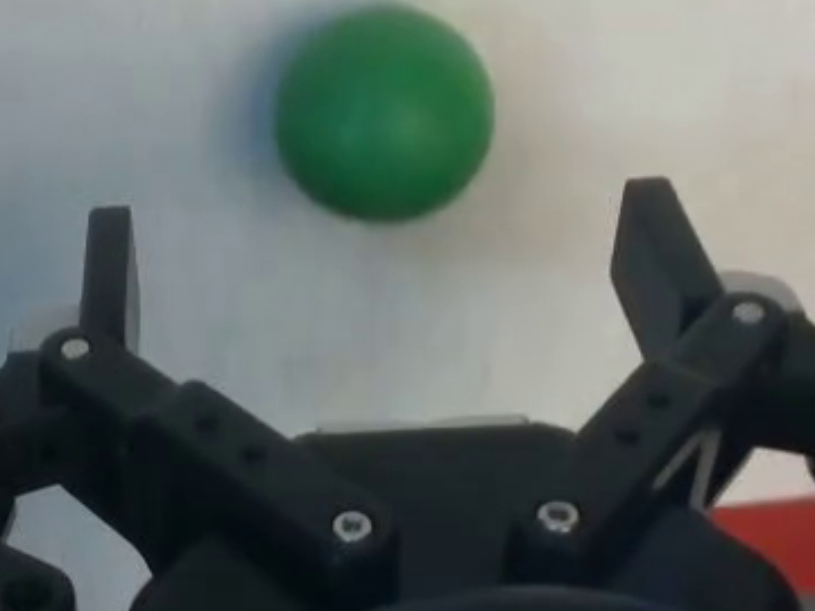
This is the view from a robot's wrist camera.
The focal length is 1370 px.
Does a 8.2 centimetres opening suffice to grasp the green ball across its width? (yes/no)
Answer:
yes
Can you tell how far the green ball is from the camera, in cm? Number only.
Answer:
26.0
